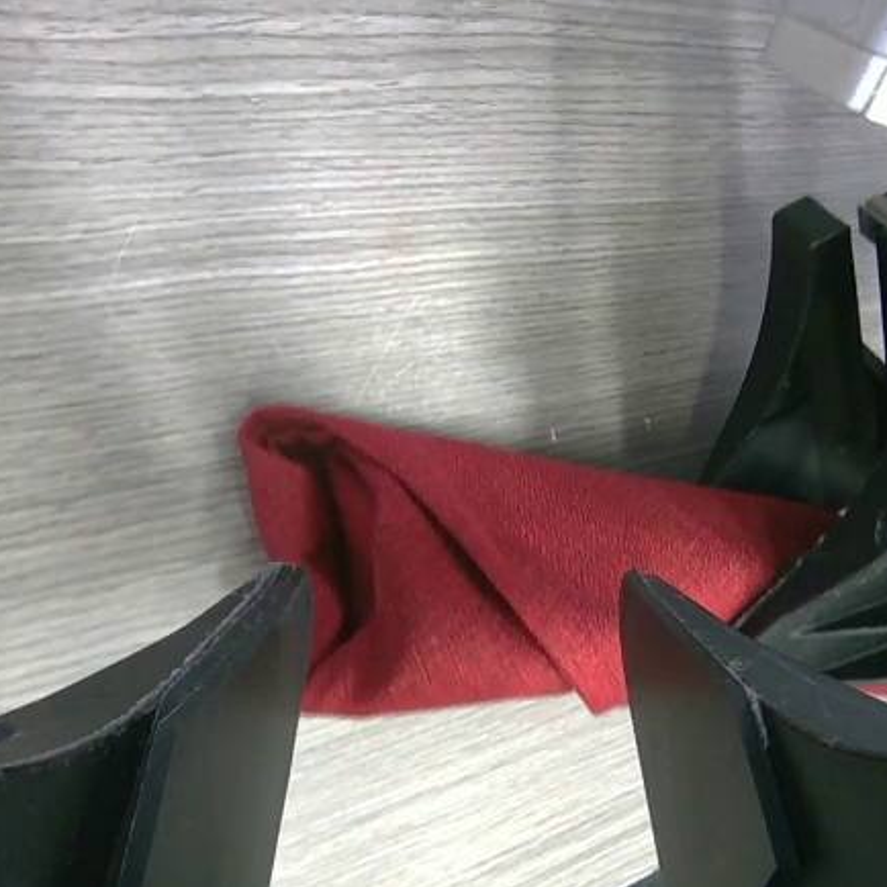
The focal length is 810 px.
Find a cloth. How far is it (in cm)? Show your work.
Position in the image: (469, 565)
Opposite edges: (493, 700), (539, 459)
Size in the image = √((539 - 493)² + (700 - 459)²) = 245 px
Real size ≈ 6.2 cm
Depth = focal length × real size / size in the image = 810 × 6.2 / 245 = 20.5 cm
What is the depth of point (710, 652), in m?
0.100
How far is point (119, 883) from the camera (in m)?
0.070
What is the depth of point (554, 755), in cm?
25.6
